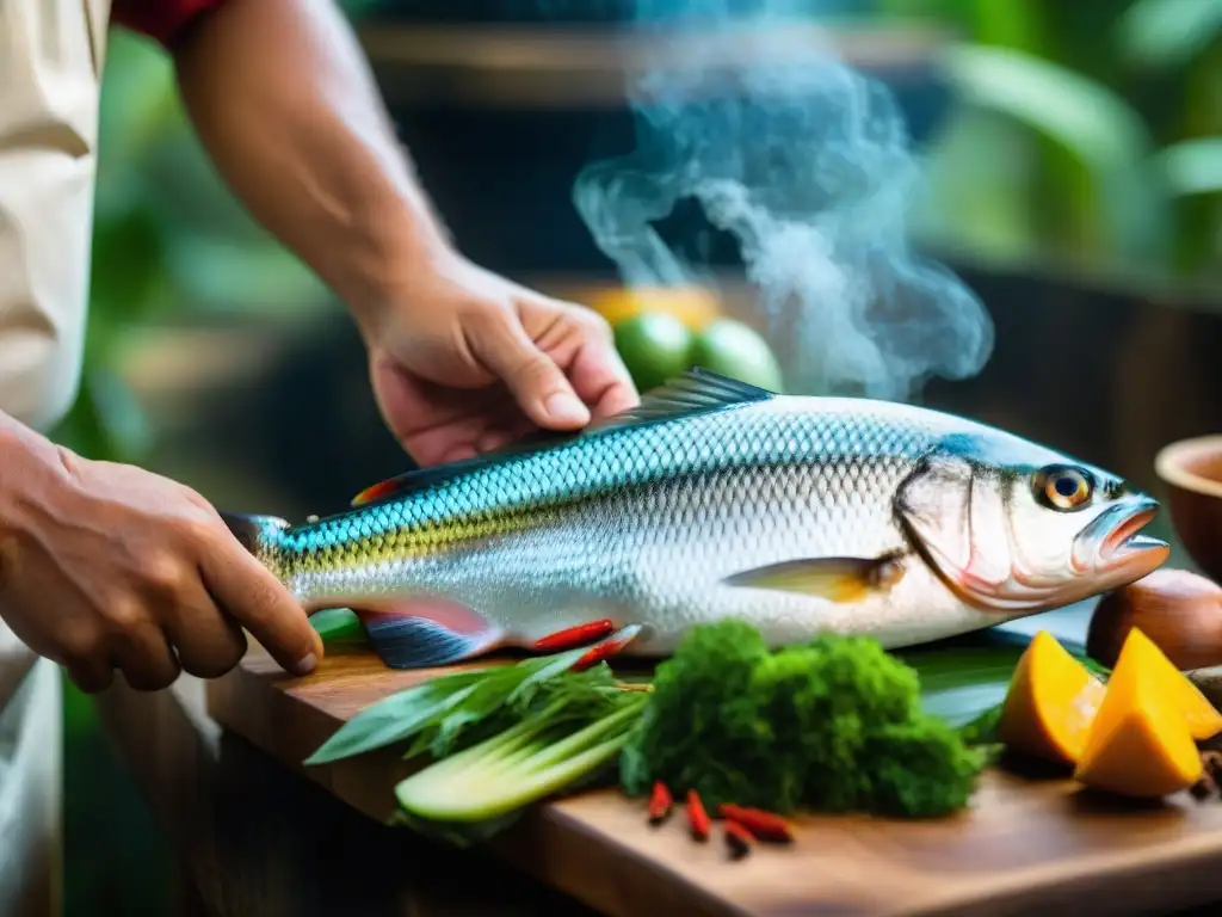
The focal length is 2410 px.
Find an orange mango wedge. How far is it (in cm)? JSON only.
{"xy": [1140, 732], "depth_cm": 87.3}
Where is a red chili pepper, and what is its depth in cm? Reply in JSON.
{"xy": [758, 822], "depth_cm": 84.3}
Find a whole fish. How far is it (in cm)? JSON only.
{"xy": [717, 531], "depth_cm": 102.5}
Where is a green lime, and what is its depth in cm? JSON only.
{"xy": [736, 355], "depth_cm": 139.2}
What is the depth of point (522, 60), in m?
1.886
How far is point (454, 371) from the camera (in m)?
1.195
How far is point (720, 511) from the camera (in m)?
1.026
